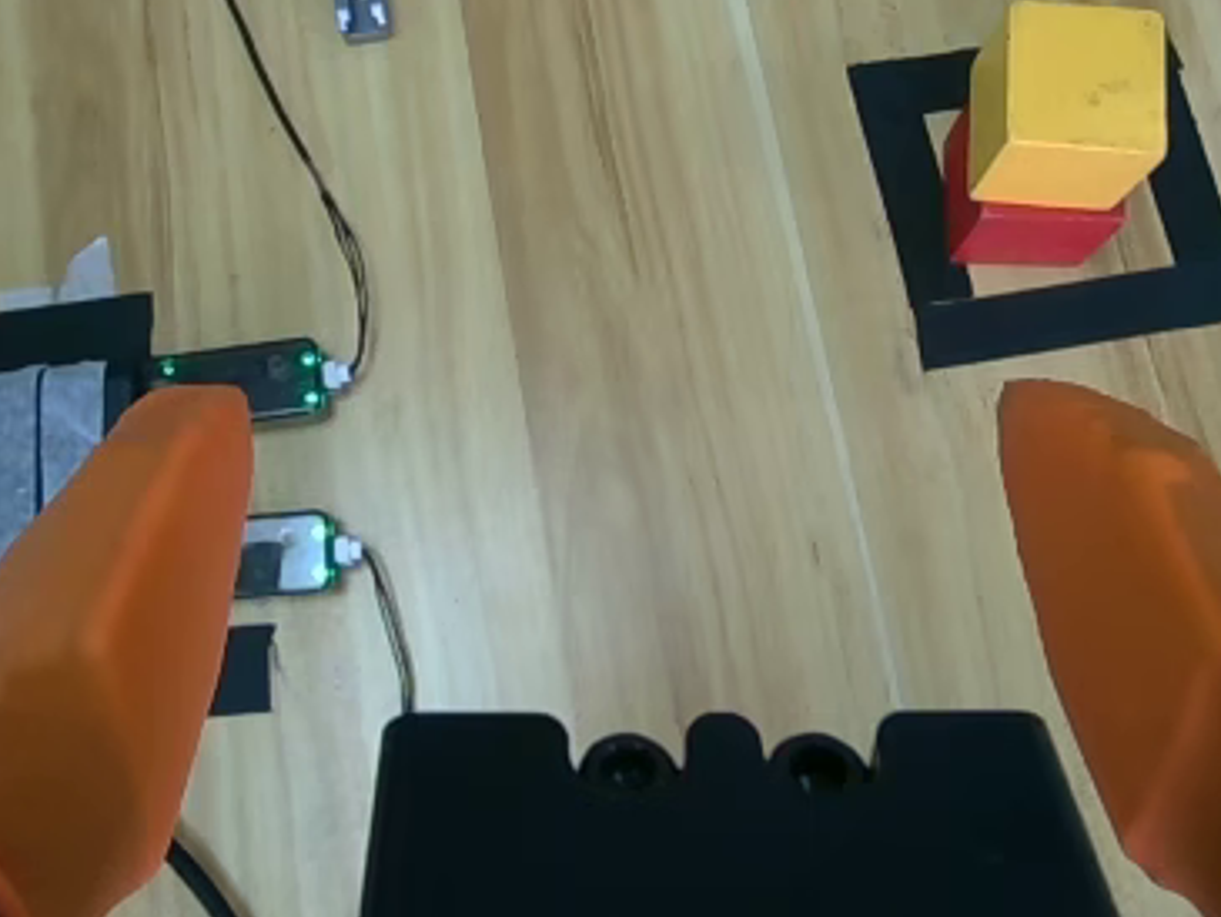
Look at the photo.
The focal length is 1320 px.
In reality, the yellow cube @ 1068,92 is 4.9 centimeters wide.
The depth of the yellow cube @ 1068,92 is 32.8 centimeters.
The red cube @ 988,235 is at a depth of 37.8 centimeters.
